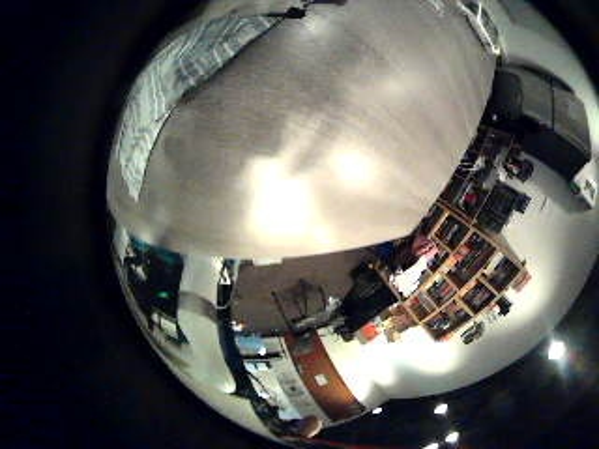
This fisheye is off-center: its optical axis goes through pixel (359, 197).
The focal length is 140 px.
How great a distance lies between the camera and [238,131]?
0.111 meters

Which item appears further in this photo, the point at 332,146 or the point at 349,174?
the point at 349,174

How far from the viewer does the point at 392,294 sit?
1.911 metres

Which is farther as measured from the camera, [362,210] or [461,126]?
[461,126]

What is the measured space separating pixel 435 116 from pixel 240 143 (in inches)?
12.62

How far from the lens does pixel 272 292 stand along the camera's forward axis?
1.410 metres

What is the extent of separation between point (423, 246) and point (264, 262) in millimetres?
1565

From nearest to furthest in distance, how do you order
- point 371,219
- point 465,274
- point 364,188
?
point 364,188
point 371,219
point 465,274

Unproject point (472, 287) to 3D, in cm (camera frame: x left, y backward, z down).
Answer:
(-140.9, -123.8, 111.4)

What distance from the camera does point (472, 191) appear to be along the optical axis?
1410 mm

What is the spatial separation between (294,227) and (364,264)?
212.0 centimetres

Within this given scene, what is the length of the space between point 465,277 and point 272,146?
2.227 metres

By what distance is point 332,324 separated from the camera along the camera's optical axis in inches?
76.10

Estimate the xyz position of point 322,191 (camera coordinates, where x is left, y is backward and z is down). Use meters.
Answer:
(0.054, -0.202, -0.009)

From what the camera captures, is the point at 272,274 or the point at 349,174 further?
the point at 272,274

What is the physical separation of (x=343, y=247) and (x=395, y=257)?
4.019 ft

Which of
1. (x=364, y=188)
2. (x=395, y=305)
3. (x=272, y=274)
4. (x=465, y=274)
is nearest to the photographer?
(x=364, y=188)

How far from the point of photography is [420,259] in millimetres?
1197

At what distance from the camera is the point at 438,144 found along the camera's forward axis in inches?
11.09

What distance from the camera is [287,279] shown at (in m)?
1.412

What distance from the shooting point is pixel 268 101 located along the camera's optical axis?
11.2cm

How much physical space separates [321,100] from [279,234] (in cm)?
20.0

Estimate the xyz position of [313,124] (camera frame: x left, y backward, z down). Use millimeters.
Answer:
(54, -149, -86)
